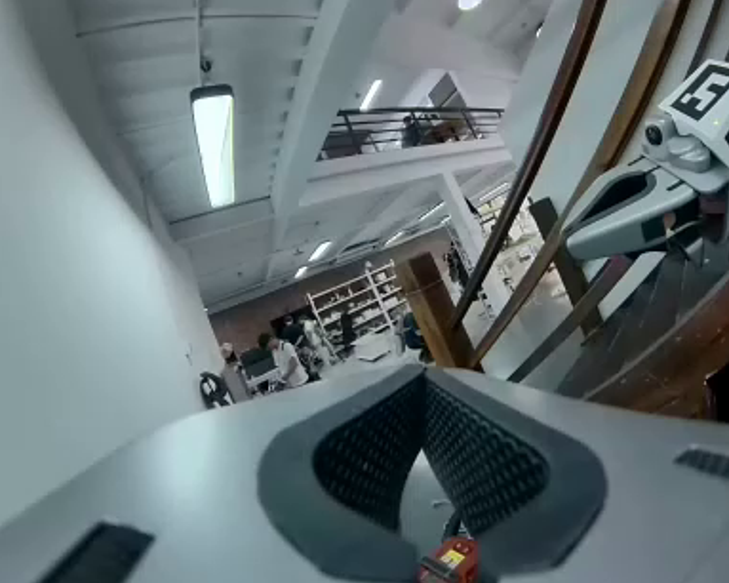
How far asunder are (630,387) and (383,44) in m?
5.159

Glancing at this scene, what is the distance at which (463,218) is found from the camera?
3.867 m

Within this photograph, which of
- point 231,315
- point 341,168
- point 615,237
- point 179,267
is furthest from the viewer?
point 231,315

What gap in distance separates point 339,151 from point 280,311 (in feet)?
12.040

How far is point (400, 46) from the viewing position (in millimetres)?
3621

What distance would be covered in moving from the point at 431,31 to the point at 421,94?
1440 mm

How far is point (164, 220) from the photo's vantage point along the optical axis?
247.1 cm

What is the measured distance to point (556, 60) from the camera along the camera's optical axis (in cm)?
128.1

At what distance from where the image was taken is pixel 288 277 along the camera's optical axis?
5662 mm

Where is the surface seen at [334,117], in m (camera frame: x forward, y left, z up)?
(1.713, 0.243, 1.152)

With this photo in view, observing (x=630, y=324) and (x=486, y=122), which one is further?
(x=486, y=122)

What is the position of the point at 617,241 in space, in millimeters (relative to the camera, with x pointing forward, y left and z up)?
(168, -196, 31)

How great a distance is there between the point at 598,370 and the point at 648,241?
1.315m

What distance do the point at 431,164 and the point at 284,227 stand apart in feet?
7.347

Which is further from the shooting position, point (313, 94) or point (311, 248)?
point (311, 248)

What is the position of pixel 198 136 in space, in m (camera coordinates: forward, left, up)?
(1.201, 0.835, 0.701)

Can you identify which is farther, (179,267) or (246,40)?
(179,267)

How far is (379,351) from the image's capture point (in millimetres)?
5790

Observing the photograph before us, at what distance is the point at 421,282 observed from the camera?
1.348 m

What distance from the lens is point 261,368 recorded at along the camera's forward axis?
5333 millimetres

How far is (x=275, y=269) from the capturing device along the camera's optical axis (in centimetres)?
531.5

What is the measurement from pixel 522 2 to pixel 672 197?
653.0 centimetres

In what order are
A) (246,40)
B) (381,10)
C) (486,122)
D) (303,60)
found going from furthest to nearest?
(486,122) → (303,60) → (246,40) → (381,10)
